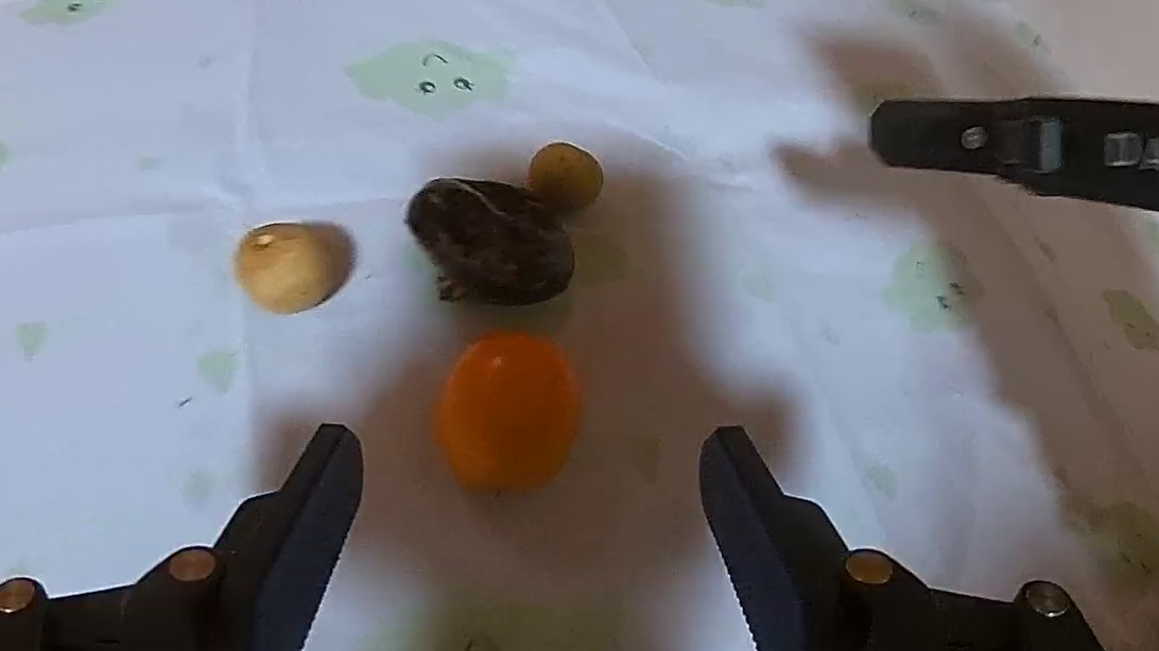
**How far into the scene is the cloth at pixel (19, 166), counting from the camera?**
Roughly 18.5cm.

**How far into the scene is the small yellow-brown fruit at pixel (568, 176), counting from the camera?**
Roughly 21.1cm.

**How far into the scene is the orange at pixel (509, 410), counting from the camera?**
Roughly 14.4cm.

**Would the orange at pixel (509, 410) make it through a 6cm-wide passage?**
Yes.

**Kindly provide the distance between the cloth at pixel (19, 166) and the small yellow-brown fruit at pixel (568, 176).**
Roughly 20.3cm.

